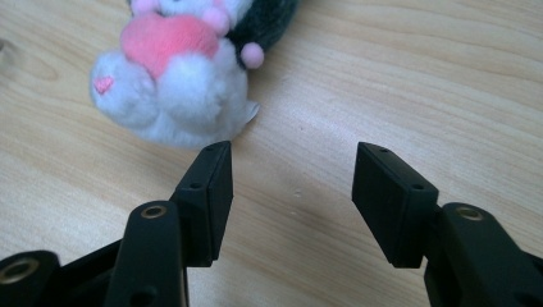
Not the pixel distance, the real one: how far is the spot at pixel 421,82 from the plush toy at 176,95? (in mm)
Answer: 126
how far away is the plush toy at 176,95 from the camera in this shot
(in mm)
Answer: 84
Depth of the spot at pixel 345,35 from the viewer? (in mm)
Answer: 151
So how far away from us is the spot at pixel 42,22 in this picture? (in mm)
Answer: 148
At what distance from the camera does the spot at pixel 533,136 appear? (in mm)
Answer: 140
Now determine: the spot at pixel 26,173 or the spot at pixel 113,251, which is farther from the camera?
Answer: spot at pixel 26,173
Along the viewing direction, how far away is the spot at pixel 421,82? (in mm)
Answer: 146
What's the distance from my viewpoint to the spot at pixel 456,232? (in mm)
Answer: 61
